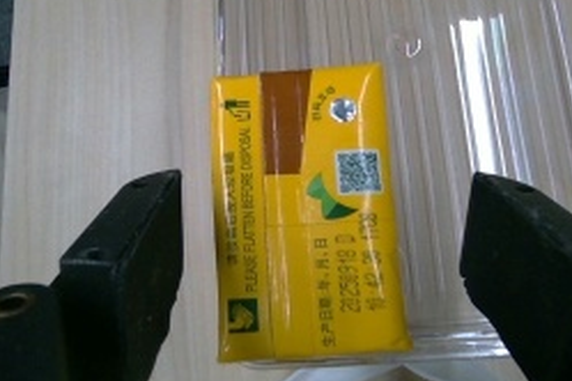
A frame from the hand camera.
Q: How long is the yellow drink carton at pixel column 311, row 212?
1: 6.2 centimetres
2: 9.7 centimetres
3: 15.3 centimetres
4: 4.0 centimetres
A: 1
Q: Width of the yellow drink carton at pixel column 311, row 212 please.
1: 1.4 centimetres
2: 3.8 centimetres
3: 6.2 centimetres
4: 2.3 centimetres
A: 2
